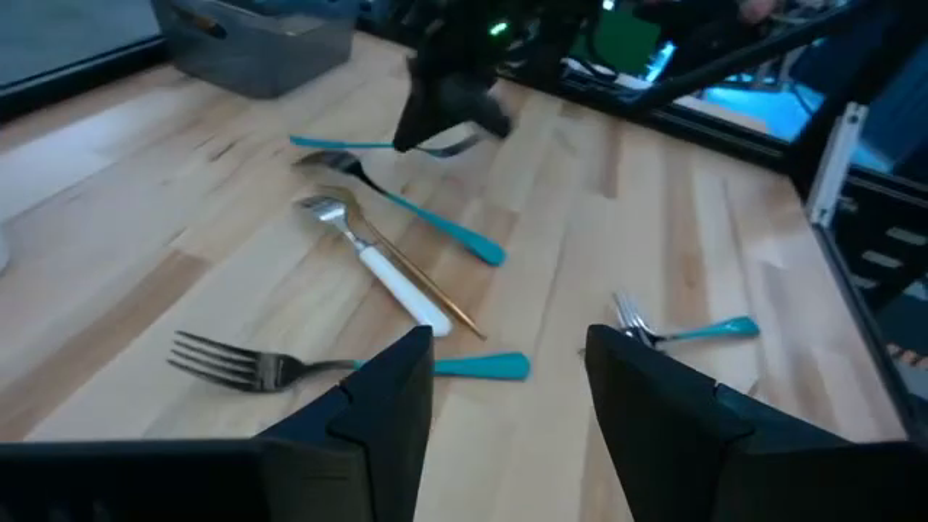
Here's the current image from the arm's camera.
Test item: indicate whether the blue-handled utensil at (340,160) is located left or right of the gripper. left
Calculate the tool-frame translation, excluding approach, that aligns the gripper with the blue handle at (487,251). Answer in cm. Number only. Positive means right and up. [0.4, -6.3]
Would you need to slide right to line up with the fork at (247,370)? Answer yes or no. no
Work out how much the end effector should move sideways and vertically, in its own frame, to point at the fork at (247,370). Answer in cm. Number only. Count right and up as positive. [-13.4, -8.9]
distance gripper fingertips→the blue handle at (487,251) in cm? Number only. 26.9
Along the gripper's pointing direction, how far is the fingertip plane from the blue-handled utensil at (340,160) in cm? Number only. 33.3
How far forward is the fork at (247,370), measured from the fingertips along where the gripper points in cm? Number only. 12.8
